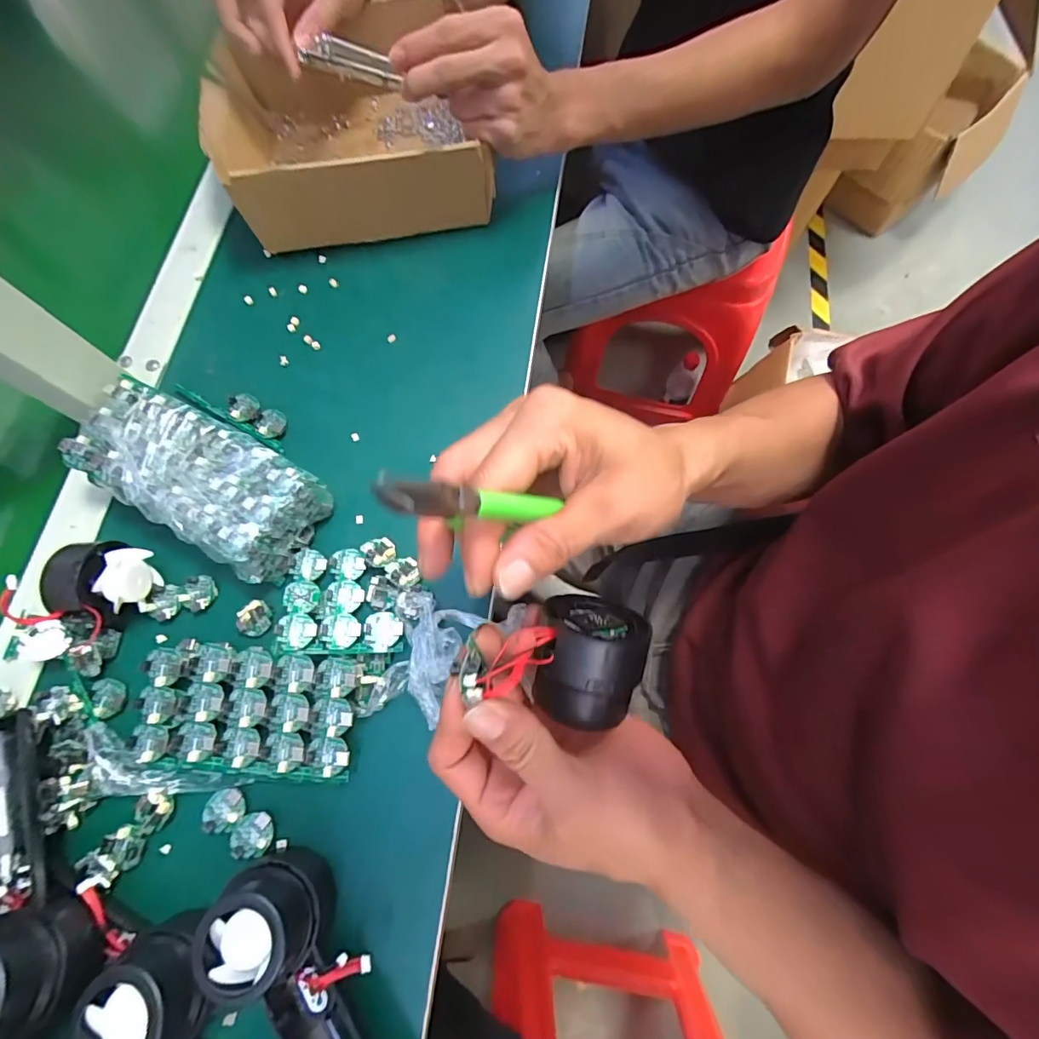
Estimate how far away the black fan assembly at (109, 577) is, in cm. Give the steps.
Edge pixels: (39, 580), (164, 581)
Actual span ≈ 8.4 cm
Apparent span = √((164 − 39)² + (581 − 580)²) = 125 px
Focal length ≈ 490 px
Distance = focal length × actual span / apparent span = 490 × 8.4 / 125 = 32.9 cm
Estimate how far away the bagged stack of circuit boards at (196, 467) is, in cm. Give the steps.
Edge pixels: (97, 411), (305, 545)
Actual span ≈ 17.7 cm
Apparent span = √((305 − 97)² + (545 − 411)²) = 247 px
Distance = focal length × actual span / apparent span = 490 × 17.7 / 247 = 35.1 cm
